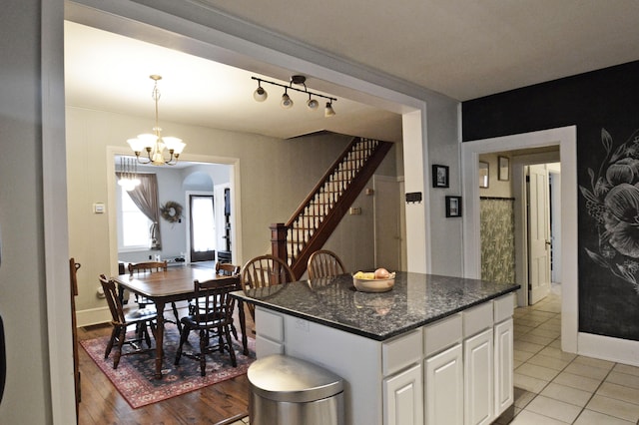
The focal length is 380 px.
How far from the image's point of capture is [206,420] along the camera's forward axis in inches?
101

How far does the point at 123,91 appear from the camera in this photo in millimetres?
4062

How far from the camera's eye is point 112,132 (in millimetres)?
4949

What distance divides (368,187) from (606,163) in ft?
12.0

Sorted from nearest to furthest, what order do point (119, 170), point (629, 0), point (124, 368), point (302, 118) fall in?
1. point (629, 0)
2. point (124, 368)
3. point (302, 118)
4. point (119, 170)

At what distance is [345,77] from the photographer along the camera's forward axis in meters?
3.18

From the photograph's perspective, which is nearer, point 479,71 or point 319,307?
point 319,307

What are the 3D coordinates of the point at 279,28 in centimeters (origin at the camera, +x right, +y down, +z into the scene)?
(-28, -126, 261)

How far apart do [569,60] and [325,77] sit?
2.15 metres

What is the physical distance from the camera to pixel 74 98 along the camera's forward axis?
429 cm

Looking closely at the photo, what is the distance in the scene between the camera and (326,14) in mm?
2436

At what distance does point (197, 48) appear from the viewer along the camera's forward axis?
7.71 ft

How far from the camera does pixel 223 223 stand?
9.31 metres

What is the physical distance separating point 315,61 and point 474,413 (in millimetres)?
2614

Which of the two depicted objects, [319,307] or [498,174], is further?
[498,174]

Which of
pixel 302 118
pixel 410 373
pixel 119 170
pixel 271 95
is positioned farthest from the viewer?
pixel 119 170

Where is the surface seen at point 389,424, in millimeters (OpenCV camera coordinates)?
(304, 918, 1651)

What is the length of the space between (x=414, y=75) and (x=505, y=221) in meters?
2.87

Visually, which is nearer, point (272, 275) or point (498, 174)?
point (272, 275)

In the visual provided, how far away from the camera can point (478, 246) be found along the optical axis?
4512mm

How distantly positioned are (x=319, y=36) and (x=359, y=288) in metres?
1.79

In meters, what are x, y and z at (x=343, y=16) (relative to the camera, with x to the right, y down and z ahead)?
(0.16, -1.27, 2.46)

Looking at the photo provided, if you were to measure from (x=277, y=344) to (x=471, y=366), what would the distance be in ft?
3.62
